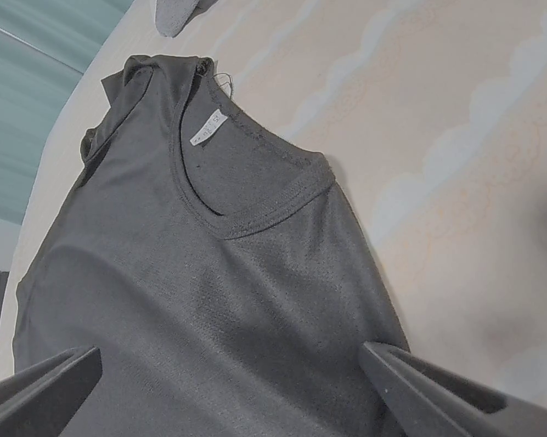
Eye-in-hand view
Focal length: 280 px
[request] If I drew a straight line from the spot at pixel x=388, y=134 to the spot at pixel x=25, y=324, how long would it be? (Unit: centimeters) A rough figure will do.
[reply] 59 cm.
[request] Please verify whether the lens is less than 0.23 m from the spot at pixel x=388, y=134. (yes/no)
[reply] Yes.
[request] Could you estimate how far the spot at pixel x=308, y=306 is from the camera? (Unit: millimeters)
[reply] 115 mm.
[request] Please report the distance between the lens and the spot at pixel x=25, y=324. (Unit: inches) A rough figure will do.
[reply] 14 in.
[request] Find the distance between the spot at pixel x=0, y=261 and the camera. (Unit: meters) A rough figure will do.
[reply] 1.65 m.
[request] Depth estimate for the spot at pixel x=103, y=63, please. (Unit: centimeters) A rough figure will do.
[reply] 67 cm.
